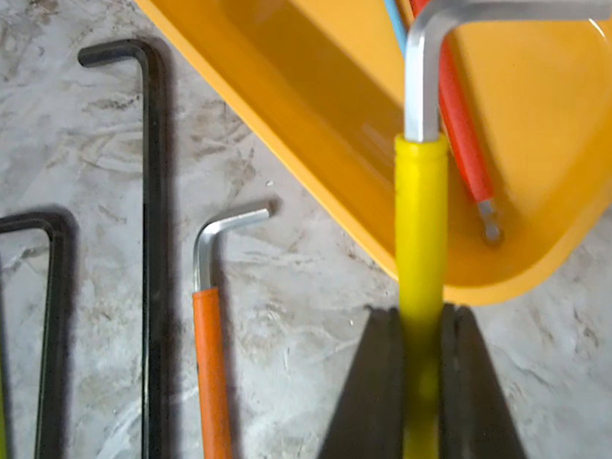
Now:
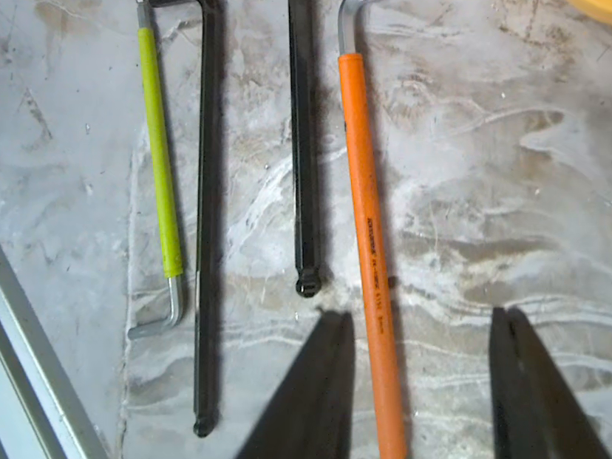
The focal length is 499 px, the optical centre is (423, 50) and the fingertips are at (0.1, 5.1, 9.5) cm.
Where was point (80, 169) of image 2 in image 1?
out of view
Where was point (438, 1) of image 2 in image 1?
[293, 227]
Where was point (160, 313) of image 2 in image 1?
out of view
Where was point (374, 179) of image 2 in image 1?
[227, 421]
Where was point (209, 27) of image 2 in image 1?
[57, 256]
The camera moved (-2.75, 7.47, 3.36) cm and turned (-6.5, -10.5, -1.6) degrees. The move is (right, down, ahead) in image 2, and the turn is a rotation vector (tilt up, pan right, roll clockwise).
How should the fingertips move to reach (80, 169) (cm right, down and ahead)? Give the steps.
Match in image 1: out of view, so can't triangulate
Estimated depth ~ 27.3 cm
Right of the camera ~ -18.8 cm
Down from the camera ~ 6.1 cm
From the fingertips = (right, down, depth) - fingertips = (-18.8, 6.1, 27.3) - (0.1, 5.1, 9.5) = (-18.9, 1.0, 17.8) cm
Between the fingers? no
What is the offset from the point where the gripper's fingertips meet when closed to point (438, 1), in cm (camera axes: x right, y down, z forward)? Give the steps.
Match in image 1: (293, 227)
Lens distortion: small, but non-square pixels can throw off triangulation
Estimated depth ~ 23.5 cm
Right of the camera = (x - centre x) * depth / focal length = (438 - 423) * 23.5 / 499 = 0.7 cm
Down from the camera = (y - centre y) * depth / focal length = (1 - 50) * 23.5 / 499 = -2.3 cm
From the fingertips = (right, down, depth) - fingertips = (0.7, -2.3, 23.5) - (0.1, 5.1, 9.5) = (0.6, -7.4, 14.0) cm
Between the fingers? no
